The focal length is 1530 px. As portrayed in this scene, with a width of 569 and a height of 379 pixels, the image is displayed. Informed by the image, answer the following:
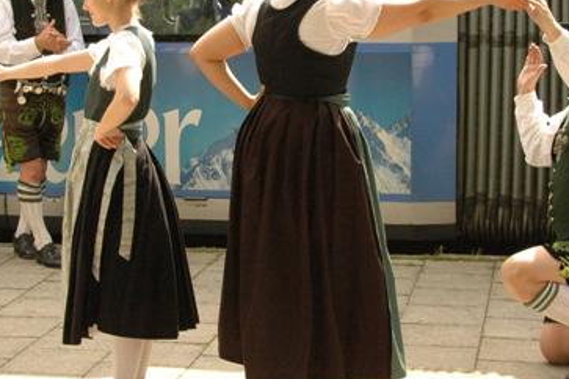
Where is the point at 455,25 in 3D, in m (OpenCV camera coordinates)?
(0.99, -0.95, 8.97)

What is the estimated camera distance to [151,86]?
5.93 m

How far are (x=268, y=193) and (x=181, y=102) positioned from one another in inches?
147

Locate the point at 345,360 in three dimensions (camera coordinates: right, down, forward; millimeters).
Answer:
(222, 625, 5612)

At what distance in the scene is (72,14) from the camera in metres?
8.96

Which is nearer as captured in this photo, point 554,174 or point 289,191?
point 289,191

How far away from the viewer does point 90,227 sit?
5836 millimetres

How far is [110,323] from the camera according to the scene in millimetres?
5805

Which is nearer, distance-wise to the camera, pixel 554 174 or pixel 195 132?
pixel 554 174

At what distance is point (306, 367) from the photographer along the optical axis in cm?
555

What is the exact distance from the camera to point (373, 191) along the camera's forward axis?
5.68m

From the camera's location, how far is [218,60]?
5884 mm

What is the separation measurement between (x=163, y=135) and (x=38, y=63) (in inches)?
127

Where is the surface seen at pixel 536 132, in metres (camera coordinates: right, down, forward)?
(1.06, -0.24, 6.54)

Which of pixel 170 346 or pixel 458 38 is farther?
pixel 458 38

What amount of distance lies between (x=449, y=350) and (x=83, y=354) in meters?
1.69

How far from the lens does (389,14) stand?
543 centimetres

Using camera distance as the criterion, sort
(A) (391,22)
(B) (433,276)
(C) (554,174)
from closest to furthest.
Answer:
(A) (391,22) → (C) (554,174) → (B) (433,276)

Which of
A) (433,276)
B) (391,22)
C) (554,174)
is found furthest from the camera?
(433,276)

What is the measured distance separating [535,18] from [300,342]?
1423 millimetres

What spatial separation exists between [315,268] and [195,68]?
3753mm

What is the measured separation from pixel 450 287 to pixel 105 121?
3.29 m

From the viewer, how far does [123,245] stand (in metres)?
5.79
